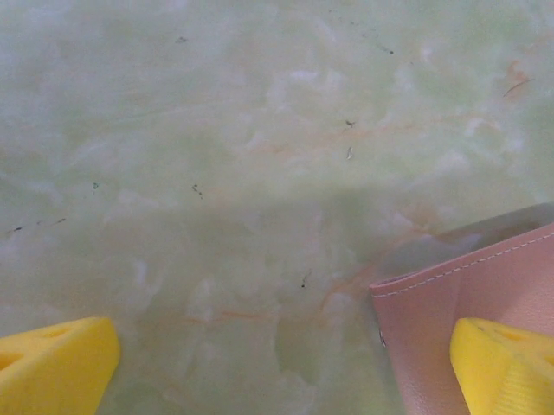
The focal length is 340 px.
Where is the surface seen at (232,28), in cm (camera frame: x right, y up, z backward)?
(-1.4, 5.8, -10.9)

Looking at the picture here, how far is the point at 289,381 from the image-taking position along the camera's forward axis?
0.099m

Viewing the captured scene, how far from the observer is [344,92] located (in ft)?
0.367

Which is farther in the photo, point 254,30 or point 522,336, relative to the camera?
point 254,30

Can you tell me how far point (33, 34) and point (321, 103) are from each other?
9.0 cm

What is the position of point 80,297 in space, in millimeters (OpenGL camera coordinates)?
(-55, -25, -95)

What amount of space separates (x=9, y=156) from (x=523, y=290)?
0.508 ft

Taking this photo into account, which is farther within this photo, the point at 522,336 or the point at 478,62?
the point at 478,62

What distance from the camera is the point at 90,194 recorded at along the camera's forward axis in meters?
0.098

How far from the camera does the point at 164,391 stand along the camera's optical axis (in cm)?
9.5

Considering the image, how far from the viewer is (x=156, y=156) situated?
0.102m

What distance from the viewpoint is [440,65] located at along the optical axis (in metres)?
0.117

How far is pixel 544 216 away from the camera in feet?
0.380

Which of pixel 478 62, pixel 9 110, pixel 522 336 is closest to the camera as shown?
pixel 522 336

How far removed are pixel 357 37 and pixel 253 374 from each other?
113 mm

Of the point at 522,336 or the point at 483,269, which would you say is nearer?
the point at 522,336

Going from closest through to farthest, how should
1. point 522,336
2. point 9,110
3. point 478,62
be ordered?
point 522,336
point 9,110
point 478,62

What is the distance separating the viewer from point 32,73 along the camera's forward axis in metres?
0.100

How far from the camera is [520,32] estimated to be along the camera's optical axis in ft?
0.403

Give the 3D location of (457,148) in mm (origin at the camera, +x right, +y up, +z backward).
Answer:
(61, 20, -115)

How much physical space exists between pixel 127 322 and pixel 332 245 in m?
0.064

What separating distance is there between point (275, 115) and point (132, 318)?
74 mm

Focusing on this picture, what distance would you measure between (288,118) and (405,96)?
4.1 cm
